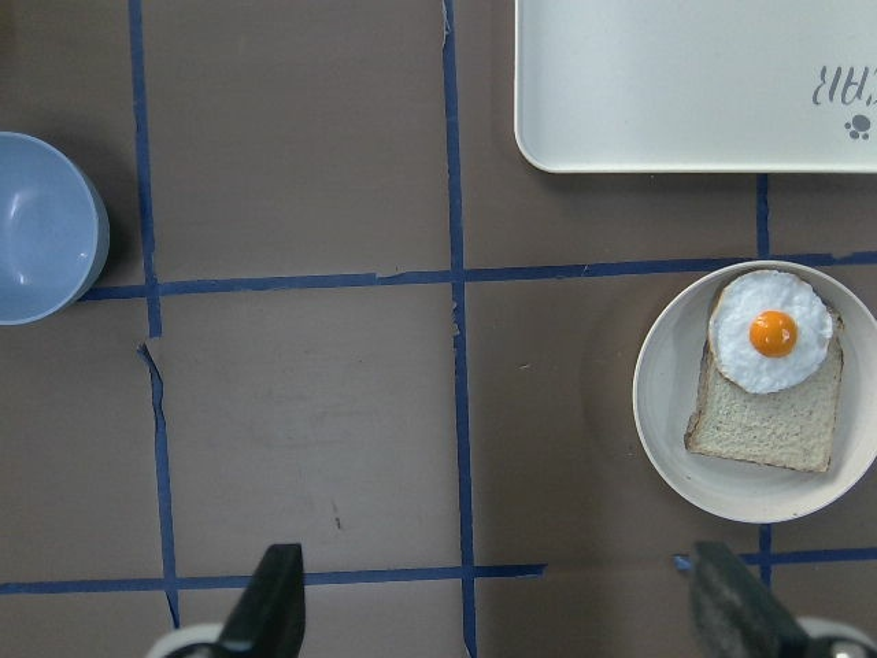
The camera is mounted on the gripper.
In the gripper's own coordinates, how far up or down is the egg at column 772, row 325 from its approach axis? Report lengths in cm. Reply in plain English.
The up/down offset of the egg at column 772, row 325 from the tool axis, in the tool frame, is 2.9 cm up.
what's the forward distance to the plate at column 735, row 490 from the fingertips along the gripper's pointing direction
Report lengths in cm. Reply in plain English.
Looking down the gripper's axis, the fingertips are behind the plate at column 735, row 490 by 32.8 cm.
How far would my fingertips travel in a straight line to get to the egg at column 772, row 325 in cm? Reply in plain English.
The Euclidean distance from the gripper fingertips to the egg at column 772, row 325 is 38.7 cm.
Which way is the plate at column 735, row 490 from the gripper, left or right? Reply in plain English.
To grasp the plate at column 735, row 490, the jaws have to slide right.
